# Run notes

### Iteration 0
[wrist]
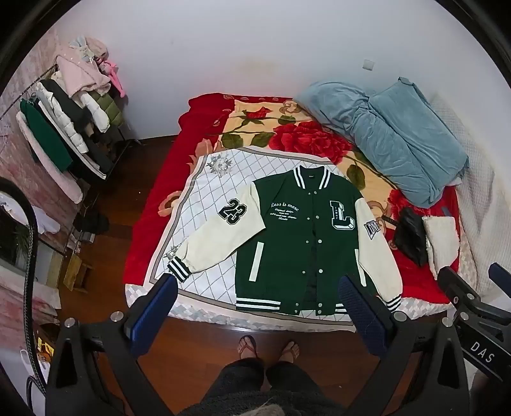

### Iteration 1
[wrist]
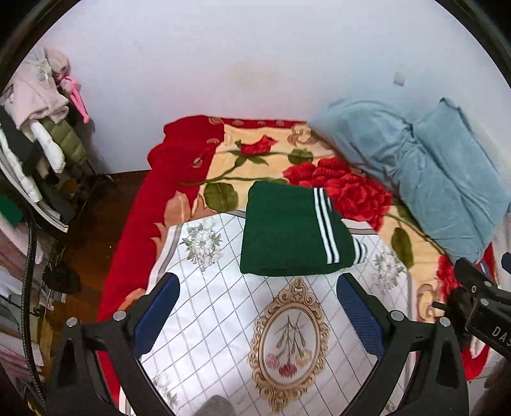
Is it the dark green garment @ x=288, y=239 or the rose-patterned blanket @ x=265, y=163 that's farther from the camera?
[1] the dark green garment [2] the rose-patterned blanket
[2]
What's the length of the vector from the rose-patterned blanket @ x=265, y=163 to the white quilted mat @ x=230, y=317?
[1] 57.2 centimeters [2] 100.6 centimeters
[1]
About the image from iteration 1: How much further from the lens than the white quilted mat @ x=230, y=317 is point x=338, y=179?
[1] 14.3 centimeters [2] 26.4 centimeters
[2]
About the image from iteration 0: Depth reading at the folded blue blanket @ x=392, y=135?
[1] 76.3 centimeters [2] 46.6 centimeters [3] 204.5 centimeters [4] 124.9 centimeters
[1]
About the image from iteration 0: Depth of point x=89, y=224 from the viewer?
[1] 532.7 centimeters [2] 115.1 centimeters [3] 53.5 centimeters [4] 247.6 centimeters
[2]
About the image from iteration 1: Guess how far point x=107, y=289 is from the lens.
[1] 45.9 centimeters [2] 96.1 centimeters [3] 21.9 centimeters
[1]
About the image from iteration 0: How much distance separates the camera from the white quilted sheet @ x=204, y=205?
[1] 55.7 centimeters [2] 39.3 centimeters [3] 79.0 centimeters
[3]
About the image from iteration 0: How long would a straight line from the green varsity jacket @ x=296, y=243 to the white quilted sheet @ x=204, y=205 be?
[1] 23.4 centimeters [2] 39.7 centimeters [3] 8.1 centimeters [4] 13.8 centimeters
[2]
